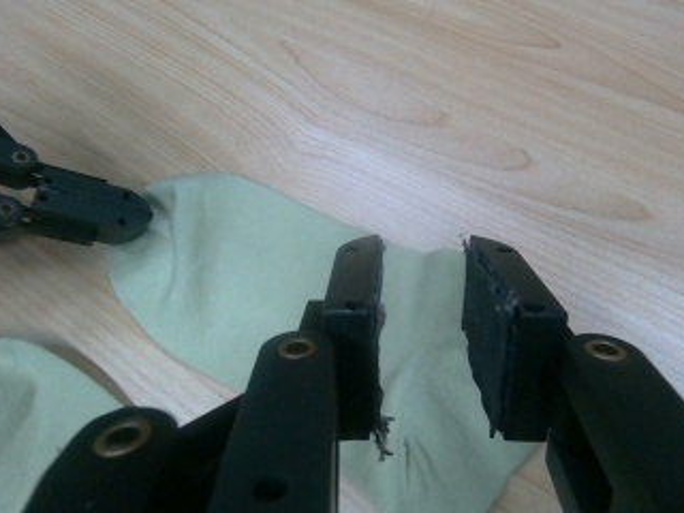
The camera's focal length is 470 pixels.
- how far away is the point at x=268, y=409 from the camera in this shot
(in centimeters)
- 6.1cm
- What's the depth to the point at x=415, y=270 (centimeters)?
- 18.5cm
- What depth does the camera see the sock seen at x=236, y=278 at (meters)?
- 0.197m
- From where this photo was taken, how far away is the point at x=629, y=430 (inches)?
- 2.1in
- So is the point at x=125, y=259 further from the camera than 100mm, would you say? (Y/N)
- Y
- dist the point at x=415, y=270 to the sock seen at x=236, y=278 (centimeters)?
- 7.4cm
